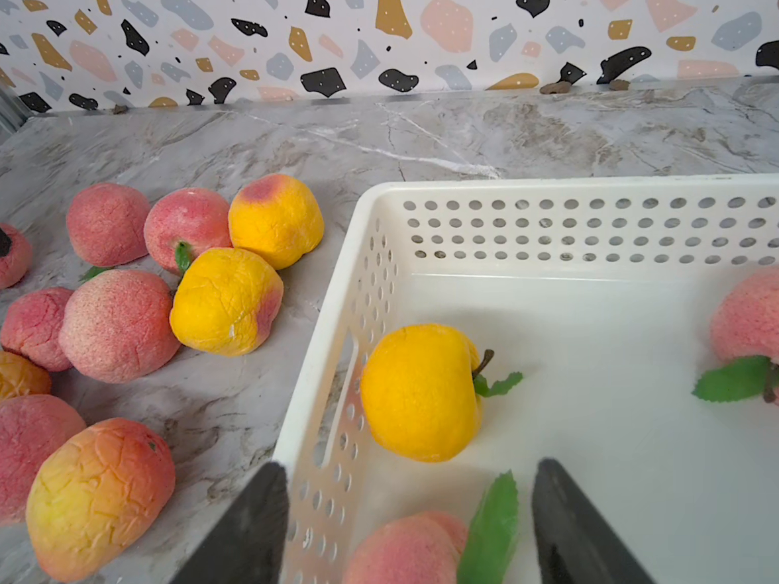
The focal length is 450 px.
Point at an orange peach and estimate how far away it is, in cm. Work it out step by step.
Position in the image: (104, 483)
Endpoints: (58, 449), (133, 541)
Span in the image = √((133 - 58)² + (541 - 449)²) = 119 px
Actual span ≈ 5.9 cm
Distance = focal length · actual span / span in the image = 450 · 5.9 / 119 = 22.3 cm
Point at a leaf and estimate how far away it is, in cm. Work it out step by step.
Position in the image: (493, 529)
Endpoints: (467, 538), (514, 551)
Span in the image = √((514 - 467)² + (551 - 538)²) = 49 px
Actual span ≈ 1.9 cm
Distance = focal length · actual span / span in the image = 450 · 1.9 / 49 = 17.4 cm
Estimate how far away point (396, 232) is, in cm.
31.4
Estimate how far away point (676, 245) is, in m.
0.281
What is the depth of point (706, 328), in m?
0.276
